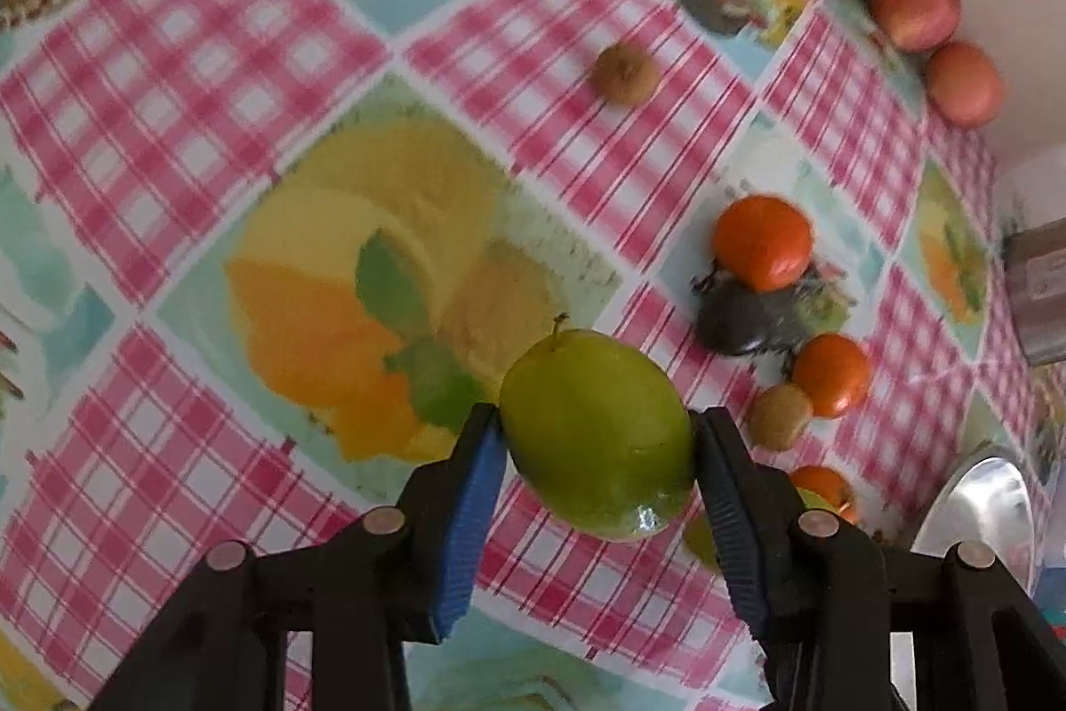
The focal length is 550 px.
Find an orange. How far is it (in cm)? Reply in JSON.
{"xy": [759, 237], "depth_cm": 19.6}
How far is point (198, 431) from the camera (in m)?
0.122
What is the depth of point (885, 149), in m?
0.301
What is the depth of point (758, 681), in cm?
18.3
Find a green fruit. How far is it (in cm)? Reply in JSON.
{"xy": [596, 421], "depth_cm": 10.5}
